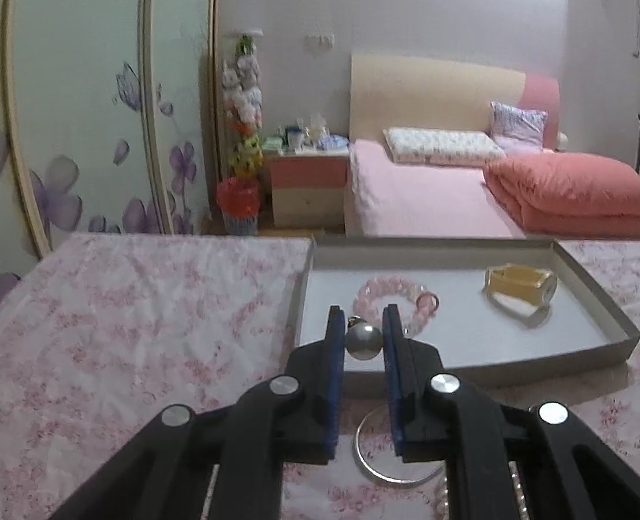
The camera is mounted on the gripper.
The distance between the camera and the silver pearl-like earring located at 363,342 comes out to 122 mm.
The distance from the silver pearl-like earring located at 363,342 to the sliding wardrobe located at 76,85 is 1223 mm.
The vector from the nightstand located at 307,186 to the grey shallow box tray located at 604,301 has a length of 1817 mm.
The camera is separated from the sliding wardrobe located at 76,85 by 838 mm.
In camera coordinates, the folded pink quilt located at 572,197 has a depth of 1030 mm.
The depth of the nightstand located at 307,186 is 2009 mm.
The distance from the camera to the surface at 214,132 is 2152 mm.
